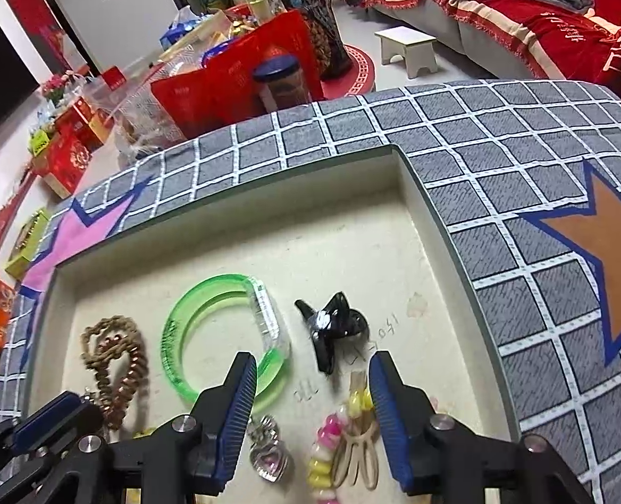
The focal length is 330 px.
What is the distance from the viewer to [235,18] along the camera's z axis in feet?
2.44

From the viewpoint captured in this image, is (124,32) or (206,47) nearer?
(206,47)

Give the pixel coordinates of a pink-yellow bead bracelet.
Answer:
[320, 479]

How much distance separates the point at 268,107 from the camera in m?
0.61

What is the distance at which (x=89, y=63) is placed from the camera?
10.433 ft

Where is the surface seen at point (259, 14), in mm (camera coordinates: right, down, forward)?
(-148, -712, 775)

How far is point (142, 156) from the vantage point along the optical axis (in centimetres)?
66.5

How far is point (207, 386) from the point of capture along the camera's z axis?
0.525 feet

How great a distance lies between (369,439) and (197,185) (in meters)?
0.25

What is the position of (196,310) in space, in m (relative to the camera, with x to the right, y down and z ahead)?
(-0.069, 0.035, 0.187)

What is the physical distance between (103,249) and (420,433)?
0.24 m

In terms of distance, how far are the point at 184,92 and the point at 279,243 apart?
0.52 meters

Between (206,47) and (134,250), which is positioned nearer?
(134,250)

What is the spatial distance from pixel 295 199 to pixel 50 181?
7.144 feet

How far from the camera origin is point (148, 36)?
324.8 centimetres

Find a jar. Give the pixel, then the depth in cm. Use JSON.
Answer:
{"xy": [283, 82], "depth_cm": 55.1}

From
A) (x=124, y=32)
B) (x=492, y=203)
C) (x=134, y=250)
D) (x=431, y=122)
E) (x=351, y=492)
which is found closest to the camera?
(x=351, y=492)

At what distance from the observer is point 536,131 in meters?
0.21

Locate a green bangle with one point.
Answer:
[224,337]

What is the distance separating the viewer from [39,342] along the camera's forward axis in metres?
0.18
